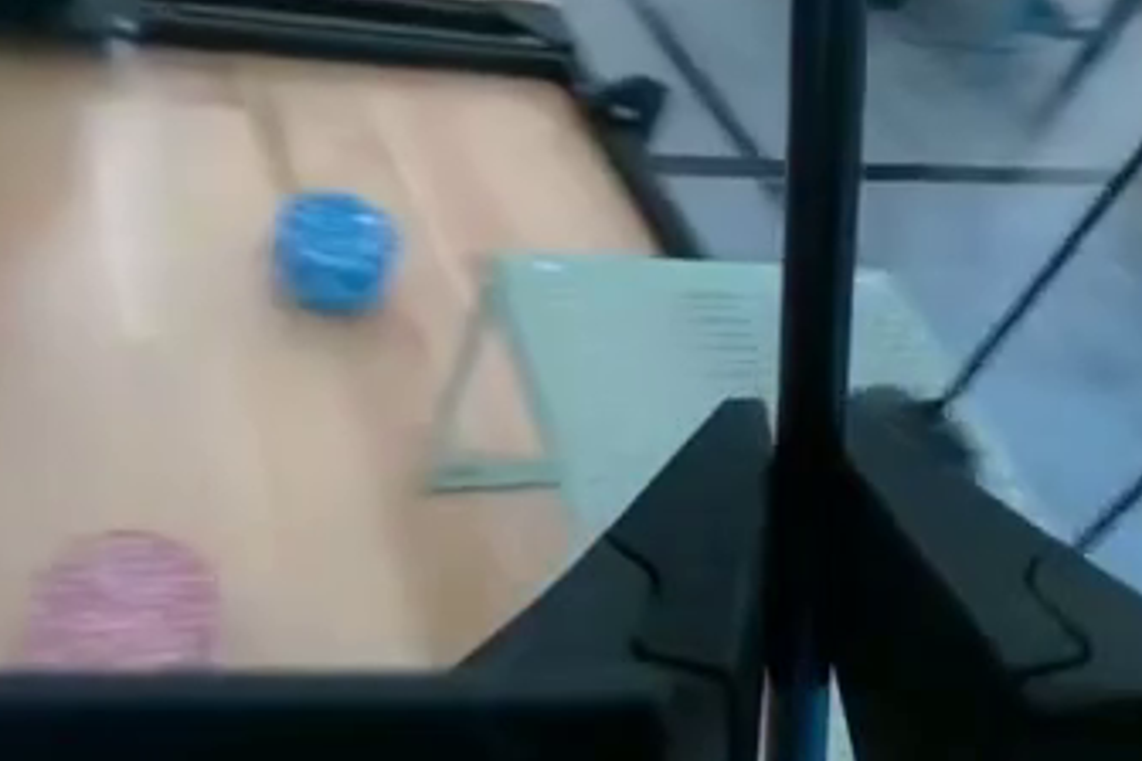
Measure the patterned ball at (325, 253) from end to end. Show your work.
Actual size ≈ 6.0 cm
Edges: (273, 253), (395, 253)
Apparent size = 395 − 273 = 122 px
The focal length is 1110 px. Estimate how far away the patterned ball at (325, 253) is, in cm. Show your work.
Depth = focal length × actual size / apparent size = 1110 × 6.0 / 122 = 54.6 cm
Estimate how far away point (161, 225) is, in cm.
58.0
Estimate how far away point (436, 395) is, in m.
0.57
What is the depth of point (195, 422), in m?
0.50
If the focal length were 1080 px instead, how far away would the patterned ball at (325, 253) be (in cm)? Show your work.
Depth = focal length × actual size / apparent size = 1080 × 6.0 / 122 = 53.1 cm
